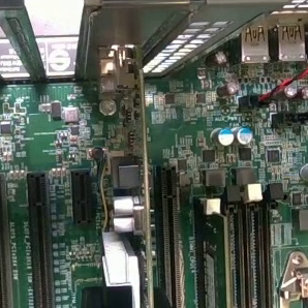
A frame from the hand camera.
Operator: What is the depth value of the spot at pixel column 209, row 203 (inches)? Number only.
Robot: 7
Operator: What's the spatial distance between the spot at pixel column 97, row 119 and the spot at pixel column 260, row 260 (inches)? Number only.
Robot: 4
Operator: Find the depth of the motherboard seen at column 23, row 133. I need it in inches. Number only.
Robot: 7
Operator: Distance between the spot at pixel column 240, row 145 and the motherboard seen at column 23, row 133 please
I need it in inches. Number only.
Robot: 4
